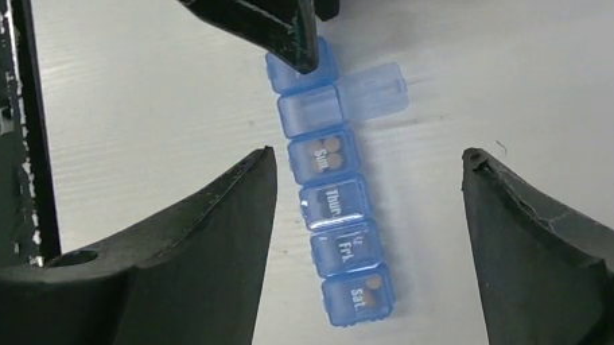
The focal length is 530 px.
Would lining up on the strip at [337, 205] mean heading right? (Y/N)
N

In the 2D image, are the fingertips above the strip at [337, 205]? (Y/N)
Y

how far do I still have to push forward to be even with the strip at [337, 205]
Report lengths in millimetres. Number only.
65

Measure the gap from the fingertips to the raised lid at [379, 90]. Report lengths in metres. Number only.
0.178

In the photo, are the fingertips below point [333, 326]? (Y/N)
N

